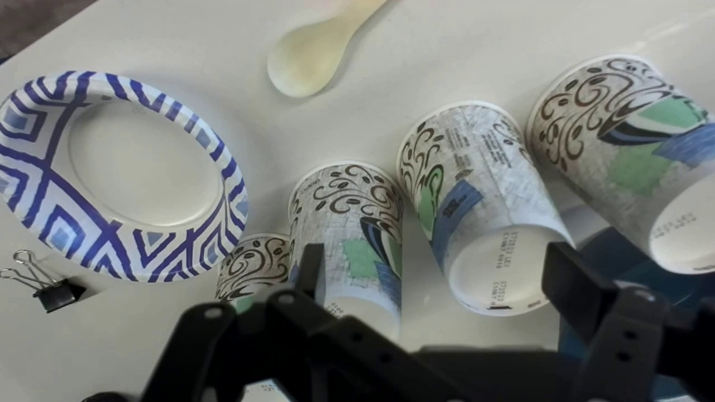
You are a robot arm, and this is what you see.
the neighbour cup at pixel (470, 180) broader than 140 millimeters no
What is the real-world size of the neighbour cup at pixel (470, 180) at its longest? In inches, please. Roughly 5.3 inches at its longest.
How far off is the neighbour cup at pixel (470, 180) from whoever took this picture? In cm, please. The depth is 20.5 centimeters.
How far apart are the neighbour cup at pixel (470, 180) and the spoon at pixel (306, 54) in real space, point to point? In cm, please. Somewhere around 11.8 centimeters.
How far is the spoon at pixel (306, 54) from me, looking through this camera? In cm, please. Around 23.6 centimeters.
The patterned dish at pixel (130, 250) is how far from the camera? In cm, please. That's 29.9 centimeters.
